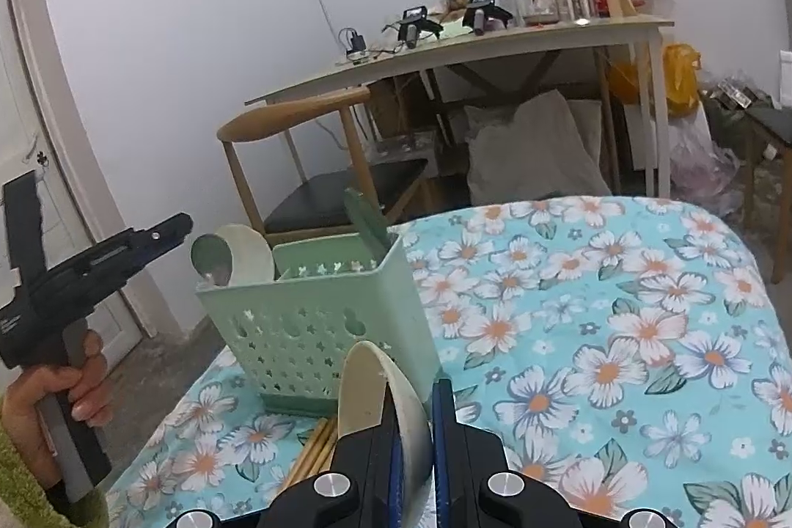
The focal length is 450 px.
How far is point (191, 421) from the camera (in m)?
0.394
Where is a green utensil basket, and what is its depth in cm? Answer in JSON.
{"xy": [292, 329], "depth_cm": 33.7}
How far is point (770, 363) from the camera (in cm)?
27.8
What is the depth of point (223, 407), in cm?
40.7
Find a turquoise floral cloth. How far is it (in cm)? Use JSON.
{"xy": [610, 336], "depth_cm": 34.8}
